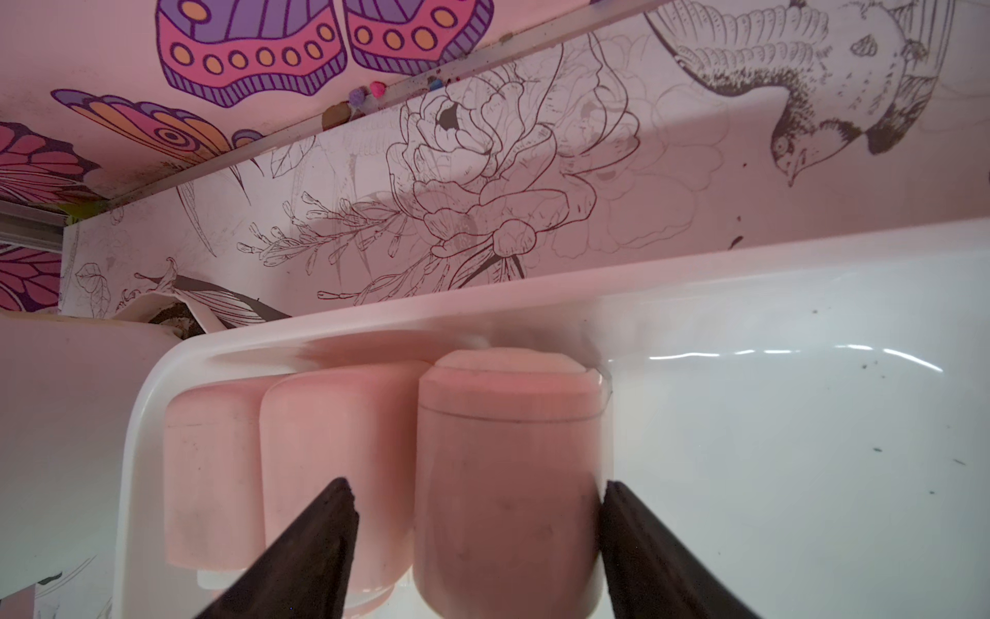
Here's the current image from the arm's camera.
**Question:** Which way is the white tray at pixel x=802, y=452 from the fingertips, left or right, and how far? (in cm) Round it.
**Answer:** right: 12

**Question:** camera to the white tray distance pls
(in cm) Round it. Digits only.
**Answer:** 13

